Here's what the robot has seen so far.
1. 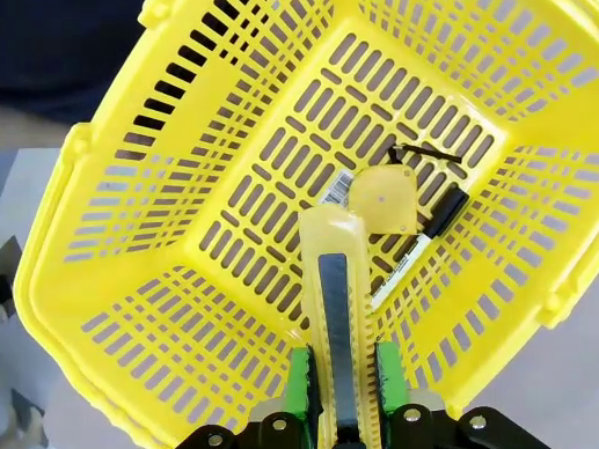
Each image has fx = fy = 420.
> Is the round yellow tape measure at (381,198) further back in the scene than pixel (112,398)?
Yes.
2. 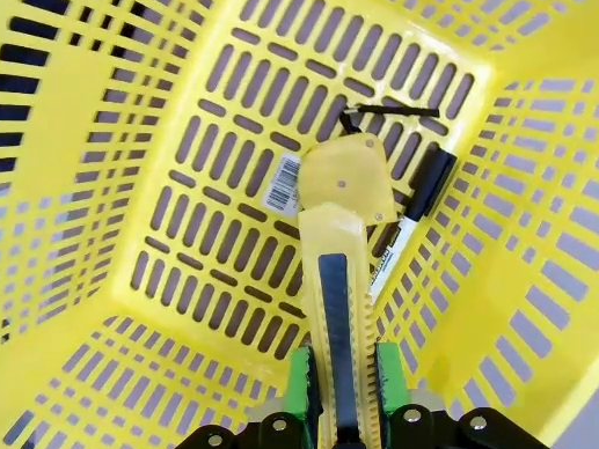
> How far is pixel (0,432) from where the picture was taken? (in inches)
Approx. 6.6 in.
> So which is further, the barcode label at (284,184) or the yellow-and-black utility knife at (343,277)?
The barcode label.
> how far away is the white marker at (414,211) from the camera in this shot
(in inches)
Approx. 10.5 in.
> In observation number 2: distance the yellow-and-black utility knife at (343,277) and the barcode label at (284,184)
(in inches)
Approx. 6.2 in.
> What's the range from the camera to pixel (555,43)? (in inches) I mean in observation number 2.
Approx. 6.8 in.
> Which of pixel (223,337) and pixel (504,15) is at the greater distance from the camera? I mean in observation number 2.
Pixel (223,337).
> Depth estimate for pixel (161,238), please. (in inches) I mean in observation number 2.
Approx. 11.7 in.
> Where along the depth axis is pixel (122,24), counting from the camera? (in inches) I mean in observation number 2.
Approx. 7.0 in.
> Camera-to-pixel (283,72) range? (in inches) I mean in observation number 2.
Approx. 10.4 in.
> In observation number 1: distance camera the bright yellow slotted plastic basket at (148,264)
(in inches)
Approx. 13.7 in.
